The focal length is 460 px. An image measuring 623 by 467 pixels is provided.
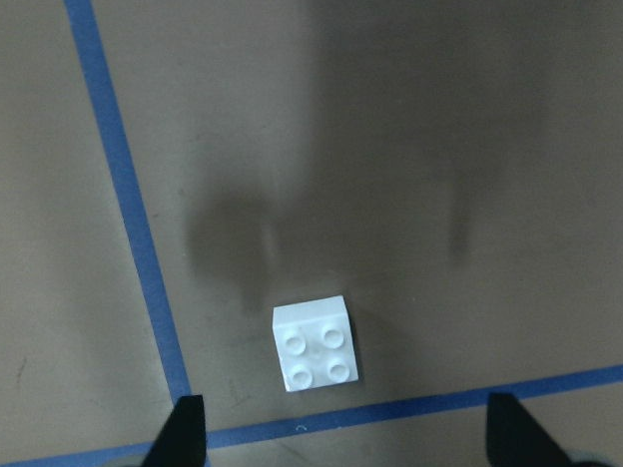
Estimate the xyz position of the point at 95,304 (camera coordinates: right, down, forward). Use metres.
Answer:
(-0.095, 0.032, 0.205)

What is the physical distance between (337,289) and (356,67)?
95mm

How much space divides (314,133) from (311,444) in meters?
0.152

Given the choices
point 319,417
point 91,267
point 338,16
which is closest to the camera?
point 338,16

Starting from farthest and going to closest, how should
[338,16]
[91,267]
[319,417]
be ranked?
[319,417] → [91,267] → [338,16]

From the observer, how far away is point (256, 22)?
0.176m

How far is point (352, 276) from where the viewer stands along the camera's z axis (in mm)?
207

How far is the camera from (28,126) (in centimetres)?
18.3

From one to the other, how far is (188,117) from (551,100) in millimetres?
148

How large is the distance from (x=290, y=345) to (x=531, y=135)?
0.133 m

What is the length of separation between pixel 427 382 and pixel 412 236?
74 millimetres

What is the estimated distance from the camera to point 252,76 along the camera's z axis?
181mm

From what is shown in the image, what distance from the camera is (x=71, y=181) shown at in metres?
0.189

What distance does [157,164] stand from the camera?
18.9 centimetres

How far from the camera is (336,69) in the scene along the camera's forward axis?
18.2 cm

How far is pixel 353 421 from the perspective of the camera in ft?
0.747

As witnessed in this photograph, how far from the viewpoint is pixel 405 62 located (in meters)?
0.183

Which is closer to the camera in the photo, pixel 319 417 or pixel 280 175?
pixel 280 175

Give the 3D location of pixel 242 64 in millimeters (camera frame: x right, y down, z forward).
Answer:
(-27, -66, 180)

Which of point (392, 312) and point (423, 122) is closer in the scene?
point (423, 122)

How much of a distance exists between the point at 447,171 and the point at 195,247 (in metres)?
0.112

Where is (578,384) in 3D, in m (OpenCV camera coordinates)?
(0.132, 0.075, 0.227)

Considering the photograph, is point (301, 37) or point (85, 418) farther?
point (85, 418)
